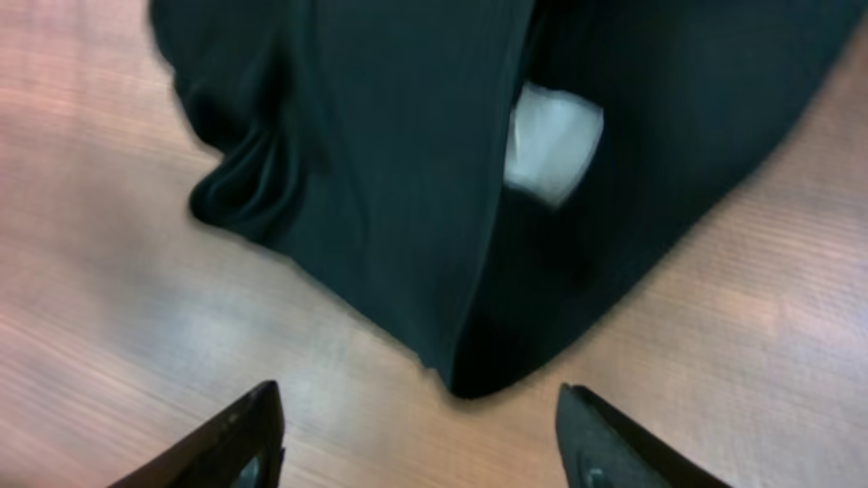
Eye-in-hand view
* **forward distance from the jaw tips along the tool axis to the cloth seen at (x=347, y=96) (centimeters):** 13.6
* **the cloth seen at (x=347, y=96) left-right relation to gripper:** left
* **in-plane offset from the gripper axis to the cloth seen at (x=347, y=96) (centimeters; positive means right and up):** (-3.8, 4.9)
